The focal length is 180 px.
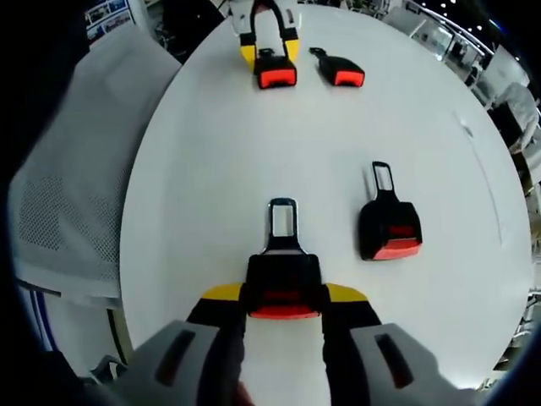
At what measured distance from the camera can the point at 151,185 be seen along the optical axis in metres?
0.160

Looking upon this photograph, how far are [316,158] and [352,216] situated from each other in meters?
0.063

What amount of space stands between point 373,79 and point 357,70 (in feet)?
0.237

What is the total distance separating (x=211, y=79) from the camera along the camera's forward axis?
21.9 centimetres

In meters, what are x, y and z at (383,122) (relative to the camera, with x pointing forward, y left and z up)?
(0.177, -0.133, 0.106)

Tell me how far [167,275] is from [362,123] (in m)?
0.256

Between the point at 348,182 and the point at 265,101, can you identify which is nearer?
the point at 348,182

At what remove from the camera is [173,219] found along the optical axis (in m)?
0.147

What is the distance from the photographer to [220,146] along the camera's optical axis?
0.170 meters

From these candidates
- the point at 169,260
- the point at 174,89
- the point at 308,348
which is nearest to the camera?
the point at 308,348

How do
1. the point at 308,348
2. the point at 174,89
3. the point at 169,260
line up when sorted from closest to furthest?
the point at 308,348 → the point at 169,260 → the point at 174,89

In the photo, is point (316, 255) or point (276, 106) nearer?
point (316, 255)

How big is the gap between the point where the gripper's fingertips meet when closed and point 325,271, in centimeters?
3.5

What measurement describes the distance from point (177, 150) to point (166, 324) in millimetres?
182

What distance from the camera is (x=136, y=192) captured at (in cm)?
15.9

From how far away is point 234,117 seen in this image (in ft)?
0.601

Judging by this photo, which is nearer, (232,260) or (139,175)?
(232,260)

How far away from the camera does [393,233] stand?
0.107 m

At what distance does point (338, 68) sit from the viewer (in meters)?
0.172

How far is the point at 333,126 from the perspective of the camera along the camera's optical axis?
0.173 metres

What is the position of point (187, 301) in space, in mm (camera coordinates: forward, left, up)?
(124, 77, -81)

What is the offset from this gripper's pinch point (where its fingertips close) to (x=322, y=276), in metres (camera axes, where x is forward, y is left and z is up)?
(0.003, -0.031, 0.008)

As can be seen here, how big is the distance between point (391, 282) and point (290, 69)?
9.87 inches

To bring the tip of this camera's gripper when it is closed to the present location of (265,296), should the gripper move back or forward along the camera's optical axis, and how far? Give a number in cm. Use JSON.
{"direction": "back", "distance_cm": 2.3}

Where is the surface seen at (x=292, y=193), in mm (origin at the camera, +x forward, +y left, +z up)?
(150, -14, 12)

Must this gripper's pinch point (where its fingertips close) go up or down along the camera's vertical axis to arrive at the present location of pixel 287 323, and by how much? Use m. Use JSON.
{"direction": "down", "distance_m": 0.028}

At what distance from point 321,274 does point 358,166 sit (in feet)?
0.347
